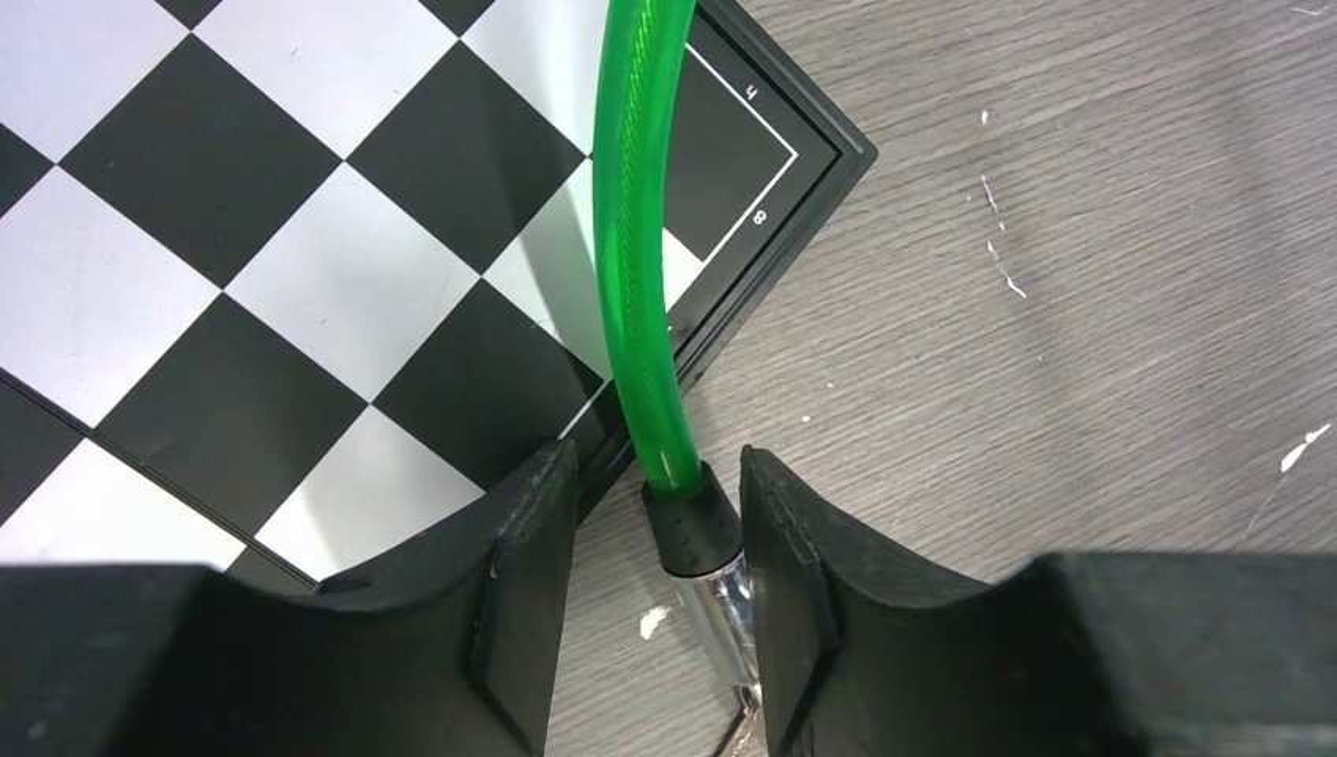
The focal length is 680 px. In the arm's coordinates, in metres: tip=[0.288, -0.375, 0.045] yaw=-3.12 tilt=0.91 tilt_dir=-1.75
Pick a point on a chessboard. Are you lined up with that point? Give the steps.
Chessboard: at (303, 331)
Spot straight below the gripper: (654, 464)
Offset right in the image ≈ -0.071 m
Offset up in the image ≈ 0.028 m
Image right, in the arm's axes = (cos(yaw), sin(yaw)) = (cos(-3.12), sin(-3.12)) = (-1.000, -0.022)
Image up, in the arm's axes = (-sin(yaw), cos(yaw)) = (0.022, -1.000)
Move = offset right · image right + offset up · image up = -0.071 · (-1.000, -0.022) + 0.028 · (0.022, -1.000) = (0.072, -0.026) m
Target = tip + move = (0.288, -0.375) + (0.072, -0.026) = (0.360, -0.401) m
Distance to move = √(0.072² + (-0.026)²) = 0.077 m
Lined up (within 0.02 m)? 0.077 ≥ 0.02, so no
